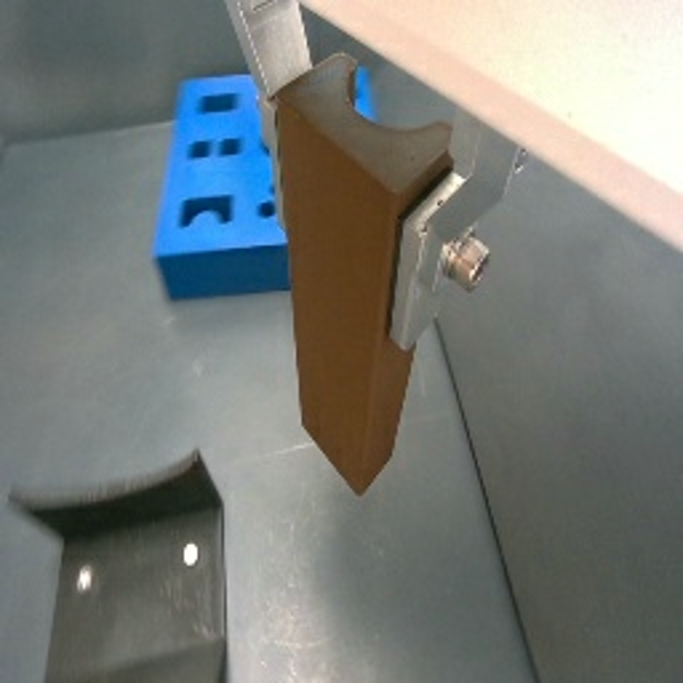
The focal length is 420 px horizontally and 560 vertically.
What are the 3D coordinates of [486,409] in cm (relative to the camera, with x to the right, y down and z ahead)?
(12.7, 4.2, 34.2)

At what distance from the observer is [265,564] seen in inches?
12.34

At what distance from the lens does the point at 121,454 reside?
352 mm

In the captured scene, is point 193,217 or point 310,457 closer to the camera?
point 310,457

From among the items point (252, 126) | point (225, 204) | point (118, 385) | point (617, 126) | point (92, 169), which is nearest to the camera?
point (617, 126)

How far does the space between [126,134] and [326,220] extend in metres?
0.535

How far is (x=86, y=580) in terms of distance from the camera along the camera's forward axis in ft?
0.979

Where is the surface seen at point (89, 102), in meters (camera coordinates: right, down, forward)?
(-0.318, -0.234, 0.537)

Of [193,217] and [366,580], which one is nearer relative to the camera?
[366,580]

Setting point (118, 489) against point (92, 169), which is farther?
point (92, 169)

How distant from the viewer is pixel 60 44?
1.634 ft

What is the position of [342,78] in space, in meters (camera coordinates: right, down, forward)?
(0.003, -0.060, 0.127)

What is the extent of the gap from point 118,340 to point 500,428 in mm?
354

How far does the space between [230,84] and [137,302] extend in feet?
0.780

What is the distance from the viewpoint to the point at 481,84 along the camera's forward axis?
0.239 ft

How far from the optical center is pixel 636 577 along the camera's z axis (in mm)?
245

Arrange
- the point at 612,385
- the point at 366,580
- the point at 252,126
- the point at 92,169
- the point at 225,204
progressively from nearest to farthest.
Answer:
the point at 612,385 < the point at 366,580 < the point at 225,204 < the point at 252,126 < the point at 92,169

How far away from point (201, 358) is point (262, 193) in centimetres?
13.8

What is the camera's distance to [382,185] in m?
0.104

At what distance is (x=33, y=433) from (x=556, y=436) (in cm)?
42.7

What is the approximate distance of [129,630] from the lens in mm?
287

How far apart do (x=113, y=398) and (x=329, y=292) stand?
12.09 inches

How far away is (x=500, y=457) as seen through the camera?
0.325 meters
